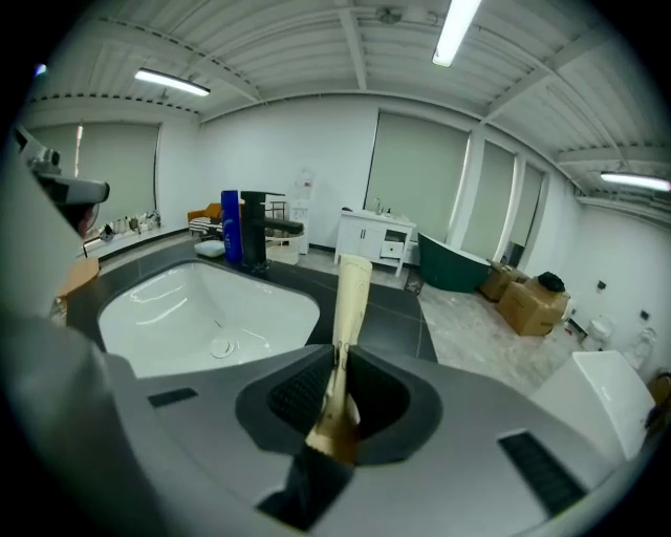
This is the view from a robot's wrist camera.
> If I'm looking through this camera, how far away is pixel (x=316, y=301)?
0.30 m
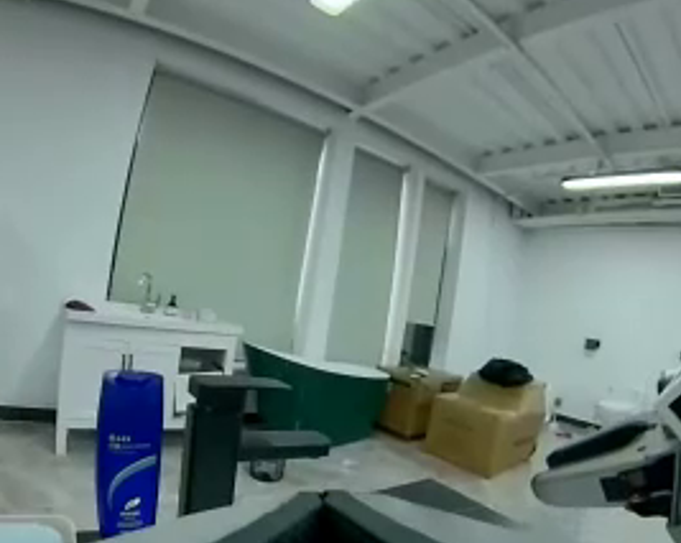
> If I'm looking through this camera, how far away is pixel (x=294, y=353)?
3.27 m
